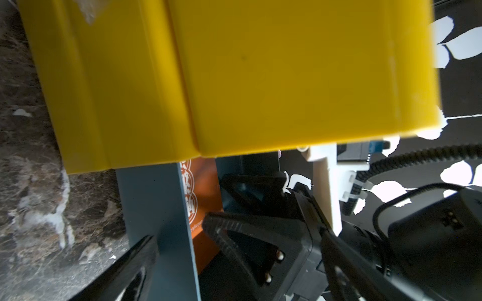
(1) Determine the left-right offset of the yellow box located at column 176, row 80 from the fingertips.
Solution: Left by 22 mm
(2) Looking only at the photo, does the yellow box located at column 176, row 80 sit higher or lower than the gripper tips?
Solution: Higher
